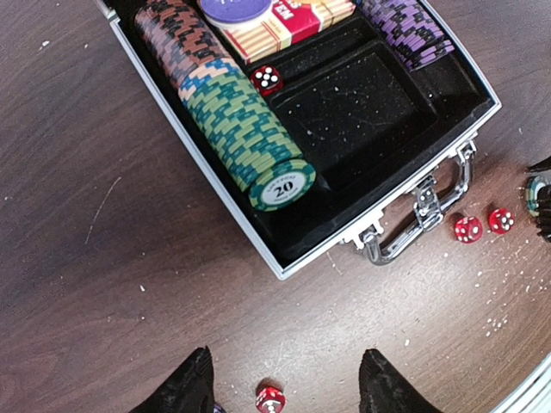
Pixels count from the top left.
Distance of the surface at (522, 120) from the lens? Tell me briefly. 204 millimetres from the camera.
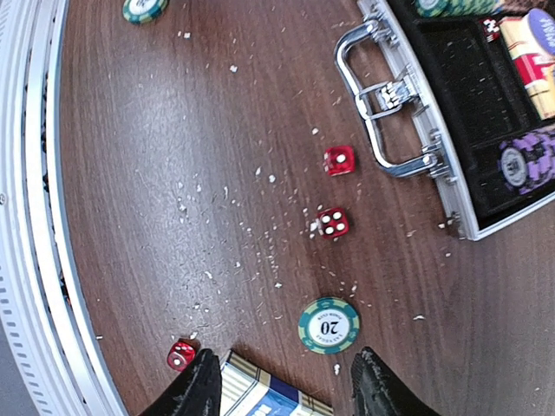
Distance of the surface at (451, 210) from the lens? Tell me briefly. 172 millimetres from the camera.
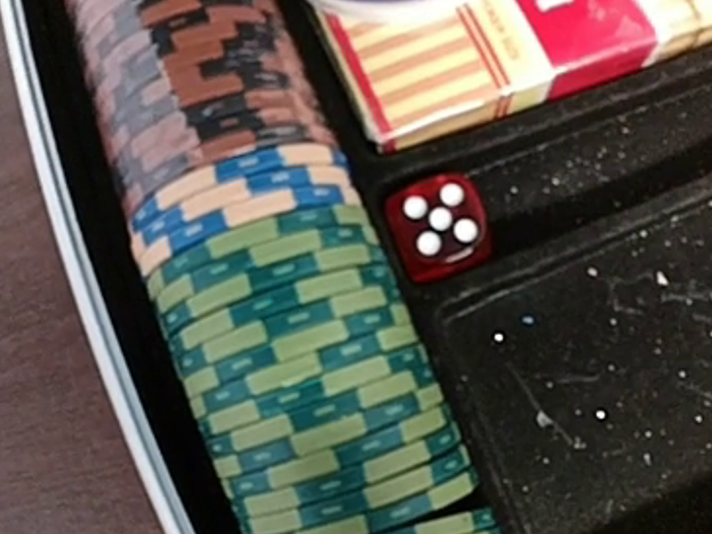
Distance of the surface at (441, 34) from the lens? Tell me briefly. 116 millimetres from the camera.
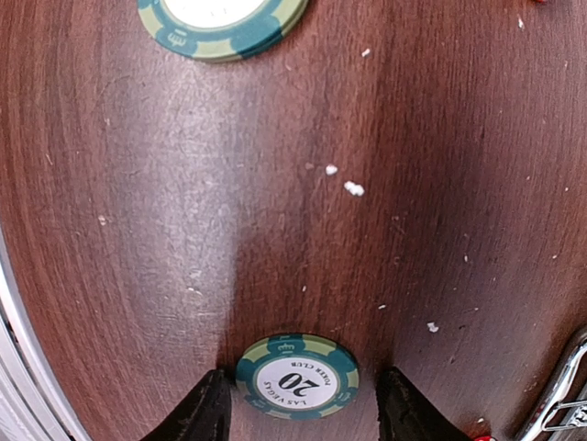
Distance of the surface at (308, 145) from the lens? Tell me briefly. 70 millimetres from the camera.
